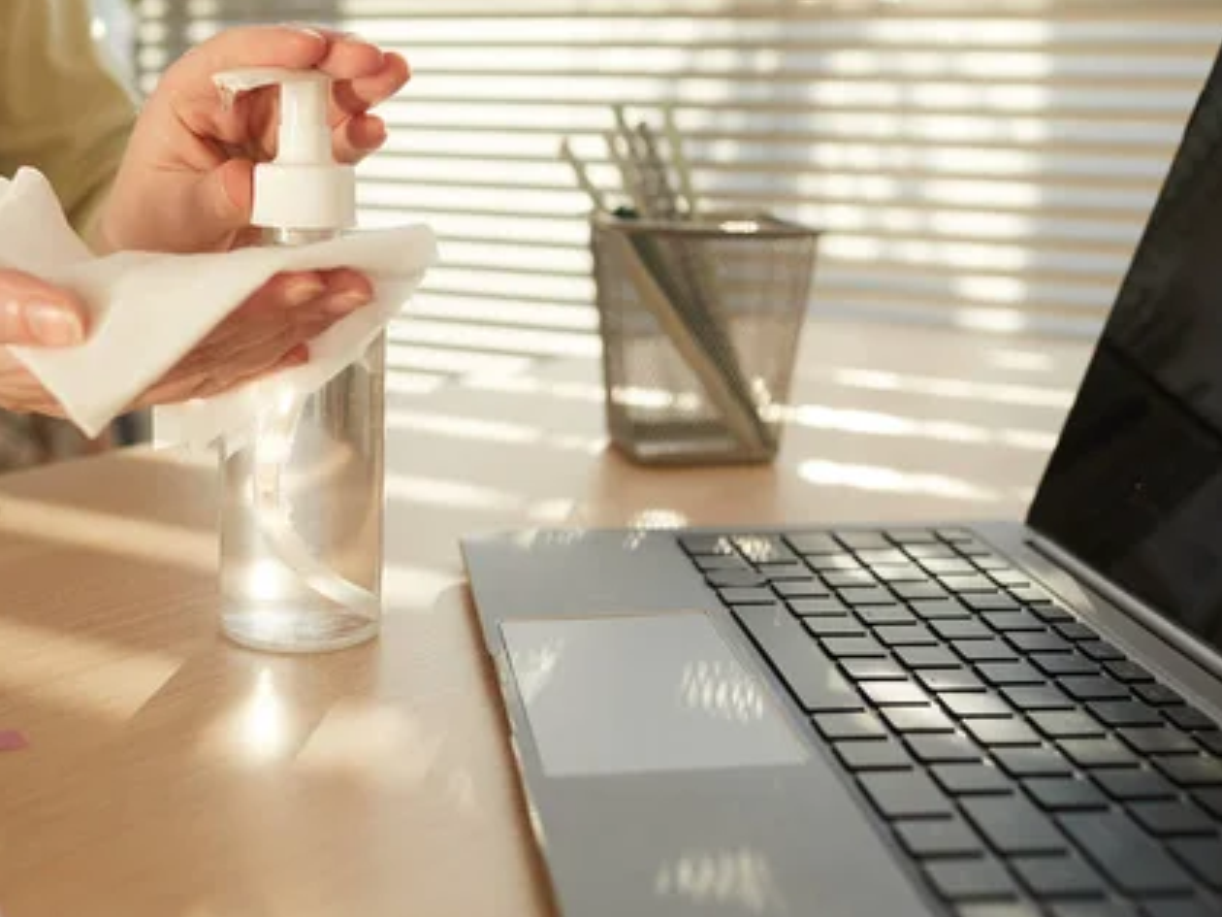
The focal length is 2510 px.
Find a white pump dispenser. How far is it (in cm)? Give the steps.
Position in the image: (309, 435)
Edge pixels: (304, 74), (304, 650)
Apparent size = 650 − 74 = 576 px
Physical size ≈ 18.5 cm
Depth = focal length × physical size / apparent size = 2510 × 18.5 / 576 = 80.6 cm
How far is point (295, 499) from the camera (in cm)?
80.3
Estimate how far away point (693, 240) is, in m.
1.045
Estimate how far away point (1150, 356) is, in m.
0.874
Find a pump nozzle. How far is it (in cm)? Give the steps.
Position in the image: (298, 152)
Edge pixels: (272, 68), (321, 228)
Apparent size = √((321 − 272)² + (228 − 68)²) = 167 px
Physical size ≈ 5.0 cm
Depth = focal length × physical size / apparent size = 2510 × 5.0 / 167 = 75.1 cm
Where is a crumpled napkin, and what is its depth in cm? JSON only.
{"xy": [176, 304], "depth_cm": 68.5}
